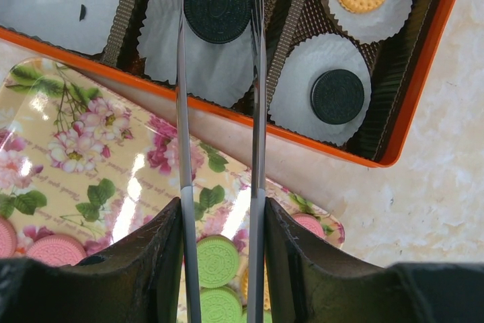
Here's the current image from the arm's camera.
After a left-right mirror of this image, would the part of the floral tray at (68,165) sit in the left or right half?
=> right
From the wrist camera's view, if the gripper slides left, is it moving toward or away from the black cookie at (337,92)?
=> away from
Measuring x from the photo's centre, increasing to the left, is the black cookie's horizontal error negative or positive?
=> negative
